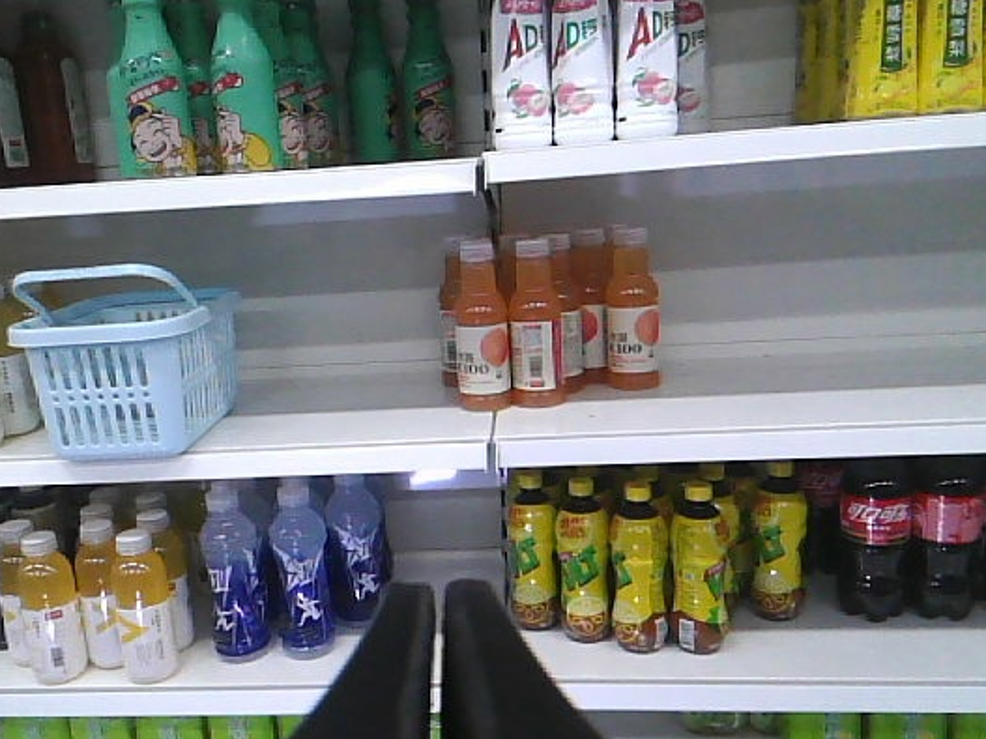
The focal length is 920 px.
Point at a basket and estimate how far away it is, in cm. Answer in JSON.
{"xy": [133, 367], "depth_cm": 96.7}
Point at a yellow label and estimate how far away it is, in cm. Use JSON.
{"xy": [962, 58], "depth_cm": 92.0}
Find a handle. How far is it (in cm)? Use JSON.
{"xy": [17, 287], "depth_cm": 97.5}
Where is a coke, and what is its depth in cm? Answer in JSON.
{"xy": [874, 494], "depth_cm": 109.8}
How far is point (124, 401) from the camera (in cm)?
98.3
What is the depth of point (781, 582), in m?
1.133
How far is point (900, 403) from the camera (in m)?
1.004
